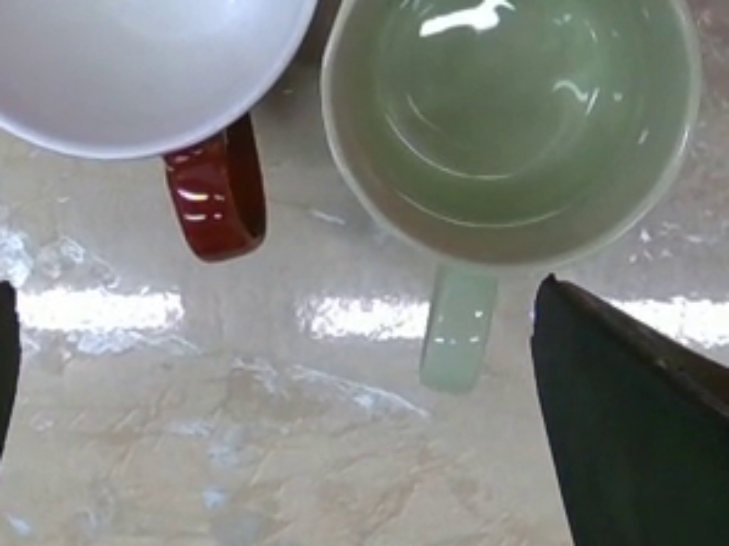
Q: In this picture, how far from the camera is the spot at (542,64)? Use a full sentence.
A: The estimated depth of the spot at (542,64) from the camera is 0.301 m.
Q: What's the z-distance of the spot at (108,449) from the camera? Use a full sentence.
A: The camera's distance to the spot at (108,449) comes out to 0.350 m.
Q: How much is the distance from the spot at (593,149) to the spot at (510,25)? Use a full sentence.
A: A straight line from the spot at (593,149) to the spot at (510,25) would be 0.052 m long.
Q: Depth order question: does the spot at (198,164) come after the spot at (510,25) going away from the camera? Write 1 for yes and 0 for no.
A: 0
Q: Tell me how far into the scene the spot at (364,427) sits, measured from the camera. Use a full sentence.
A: The spot at (364,427) has a depth from the camera of 0.341 m.
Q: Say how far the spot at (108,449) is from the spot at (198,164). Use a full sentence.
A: A string stretched from the spot at (108,449) to the spot at (198,164) would measure 0.147 m.
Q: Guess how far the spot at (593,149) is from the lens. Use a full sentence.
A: The camera is separated from the spot at (593,149) by 0.276 m.
